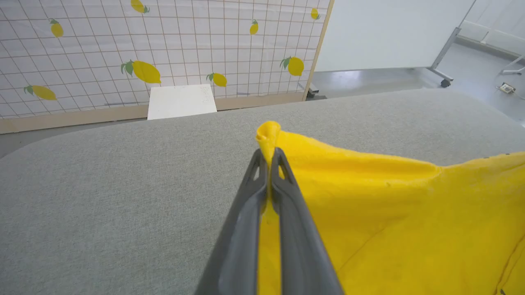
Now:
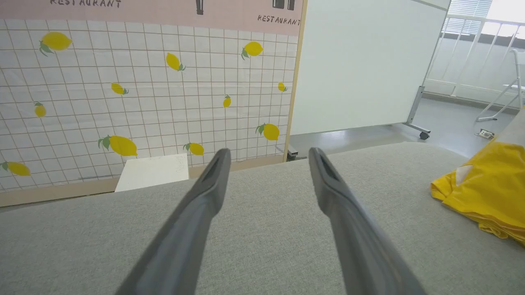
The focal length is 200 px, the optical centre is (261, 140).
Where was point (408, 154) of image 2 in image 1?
[443, 100]
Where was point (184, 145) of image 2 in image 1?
[207, 75]
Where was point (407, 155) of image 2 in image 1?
[443, 101]
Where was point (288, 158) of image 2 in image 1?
[308, 96]
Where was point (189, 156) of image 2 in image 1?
[213, 87]
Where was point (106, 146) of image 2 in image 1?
[130, 72]
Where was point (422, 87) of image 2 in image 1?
[458, 29]
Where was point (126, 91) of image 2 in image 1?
[147, 9]
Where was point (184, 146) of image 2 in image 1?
[208, 76]
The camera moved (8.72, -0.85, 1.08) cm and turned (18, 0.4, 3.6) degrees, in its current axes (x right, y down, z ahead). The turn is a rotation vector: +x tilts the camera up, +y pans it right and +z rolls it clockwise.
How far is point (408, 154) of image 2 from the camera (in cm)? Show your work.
Match in image 1: (443, 100)
Lens distortion: too large to triangulate
Depth ~ 49.3 cm
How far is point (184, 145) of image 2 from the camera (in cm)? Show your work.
Match in image 1: (207, 75)
Lens distortion: small
Without the rotation = (207, 75) rotated by (-18, -0.4, -3.6) degrees = (206, 143)
Parallax in x = 206 - 184 = 22 px
Pixels from centre = 206 - 261 = -55 px
Depth = (focal length * move right - pixels from centre * move ahead) / parallax = (200 * 8.72 - (-55) * 1.08) / 22 = (1744 - (-59.4)) / 22 = 1803.4 / 22 = 82.0 cm
